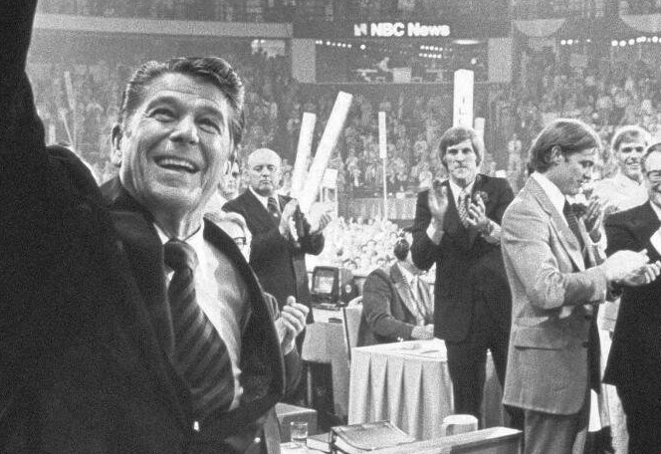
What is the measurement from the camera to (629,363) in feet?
11.6

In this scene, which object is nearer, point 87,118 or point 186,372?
point 186,372

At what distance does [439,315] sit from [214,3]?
44.3ft

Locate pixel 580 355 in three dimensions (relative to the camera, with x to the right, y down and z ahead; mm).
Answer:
(776, 400, 3369)

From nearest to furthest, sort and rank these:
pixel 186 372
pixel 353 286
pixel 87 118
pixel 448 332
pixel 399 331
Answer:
pixel 186 372 → pixel 448 332 → pixel 399 331 → pixel 353 286 → pixel 87 118

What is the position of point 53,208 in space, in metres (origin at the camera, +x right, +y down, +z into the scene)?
(-0.29, -0.02, 1.18)

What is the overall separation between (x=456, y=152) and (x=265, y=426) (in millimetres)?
2928

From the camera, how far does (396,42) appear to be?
17293 millimetres

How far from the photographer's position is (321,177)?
746 centimetres

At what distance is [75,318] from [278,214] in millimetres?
4515

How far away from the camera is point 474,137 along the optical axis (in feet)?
15.5

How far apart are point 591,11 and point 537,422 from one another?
1436cm

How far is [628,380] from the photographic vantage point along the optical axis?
3.54 m

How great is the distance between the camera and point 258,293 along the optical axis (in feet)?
4.99

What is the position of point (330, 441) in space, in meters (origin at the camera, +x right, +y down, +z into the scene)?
(0.00, 0.64, 3.28)

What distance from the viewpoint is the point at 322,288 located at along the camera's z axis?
6.60 m

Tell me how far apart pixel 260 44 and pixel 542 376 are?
14.6 metres

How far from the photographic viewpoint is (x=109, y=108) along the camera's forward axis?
1642 centimetres

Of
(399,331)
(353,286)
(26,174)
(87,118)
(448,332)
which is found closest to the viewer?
(26,174)

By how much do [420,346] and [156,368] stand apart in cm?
420

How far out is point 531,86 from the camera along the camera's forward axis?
1674 centimetres

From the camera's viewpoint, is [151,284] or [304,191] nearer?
[151,284]

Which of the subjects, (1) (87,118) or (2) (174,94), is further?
(1) (87,118)
